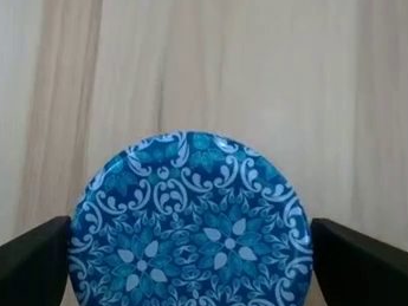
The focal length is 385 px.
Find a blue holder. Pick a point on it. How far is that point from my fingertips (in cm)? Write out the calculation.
Where the fingertips would meet: pixel (197, 236), depth ~ 10.9 cm
Blue holder: pixel (190, 255), depth ~ 9.0 cm
Forward = object depth - fingertip depth = 9.0 - 10.9 = -1.9 cm
Right of the fingertips ~ -0.3 cm
Down from the fingertips ~ 0.1 cm
Straight-line distance = sqrt(forward**2 + right**2 + down**2) = sqrt((-1.9)**2 + (-0.3)**2 + 0.1**2) = 1.9 cm
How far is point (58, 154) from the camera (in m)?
0.133
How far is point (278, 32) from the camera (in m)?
0.131
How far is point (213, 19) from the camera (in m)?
0.134
